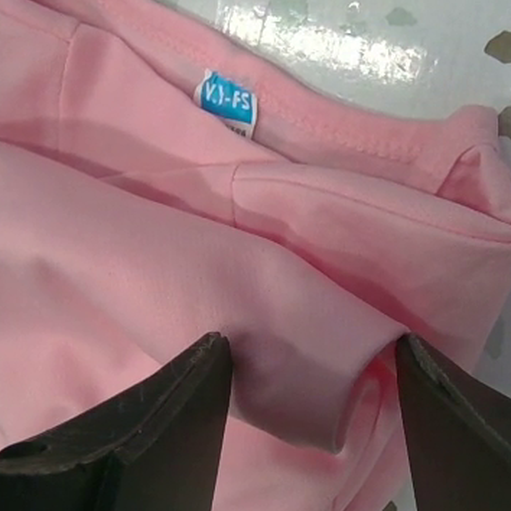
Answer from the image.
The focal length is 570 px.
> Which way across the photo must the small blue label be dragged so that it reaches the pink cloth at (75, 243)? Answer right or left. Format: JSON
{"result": "left"}
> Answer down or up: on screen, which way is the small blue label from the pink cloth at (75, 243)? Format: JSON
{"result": "up"}
